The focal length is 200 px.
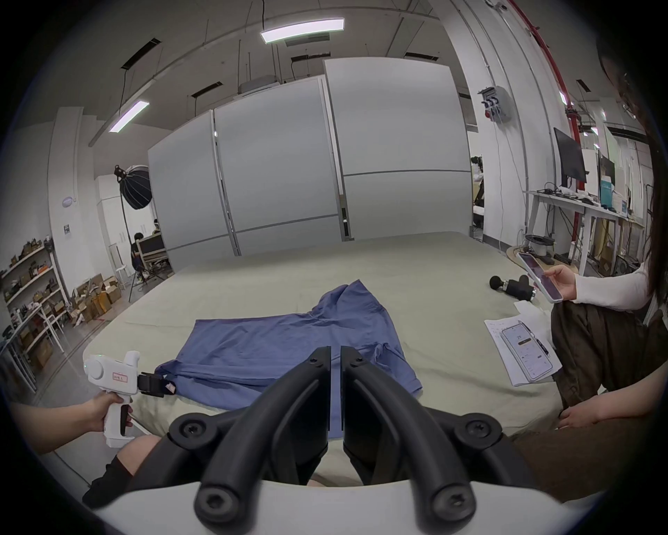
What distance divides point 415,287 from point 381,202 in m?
1.074

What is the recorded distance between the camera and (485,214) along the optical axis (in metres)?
2.011

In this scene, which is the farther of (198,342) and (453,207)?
(453,207)

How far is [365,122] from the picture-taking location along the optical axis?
1269 millimetres

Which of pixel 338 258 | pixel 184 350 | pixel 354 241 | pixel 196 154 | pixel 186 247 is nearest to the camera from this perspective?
pixel 184 350

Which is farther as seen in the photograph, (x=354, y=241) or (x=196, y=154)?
(x=196, y=154)

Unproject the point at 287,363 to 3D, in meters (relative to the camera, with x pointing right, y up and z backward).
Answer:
(-0.103, -0.213, -0.404)

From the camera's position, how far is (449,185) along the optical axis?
4.697 ft

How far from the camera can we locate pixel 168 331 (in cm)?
53.4

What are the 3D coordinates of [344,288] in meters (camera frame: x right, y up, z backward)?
(0.034, -0.064, -0.631)

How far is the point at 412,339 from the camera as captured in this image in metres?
0.422

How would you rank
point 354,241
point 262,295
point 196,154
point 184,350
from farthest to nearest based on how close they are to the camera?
1. point 196,154
2. point 354,241
3. point 262,295
4. point 184,350

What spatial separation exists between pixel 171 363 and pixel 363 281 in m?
0.674

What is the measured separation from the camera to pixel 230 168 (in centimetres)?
141.9

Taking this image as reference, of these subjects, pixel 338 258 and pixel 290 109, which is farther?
pixel 290 109

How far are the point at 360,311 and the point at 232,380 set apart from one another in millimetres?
371

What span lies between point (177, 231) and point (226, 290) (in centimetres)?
150.4

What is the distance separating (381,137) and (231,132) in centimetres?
126.2

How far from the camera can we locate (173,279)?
1.021 meters

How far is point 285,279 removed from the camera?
81.5 cm

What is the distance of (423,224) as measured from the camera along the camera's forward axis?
1.568 m

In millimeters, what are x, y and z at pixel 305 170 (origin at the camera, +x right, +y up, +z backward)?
(-219, 769, -1440)

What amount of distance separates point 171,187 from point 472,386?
2456 millimetres
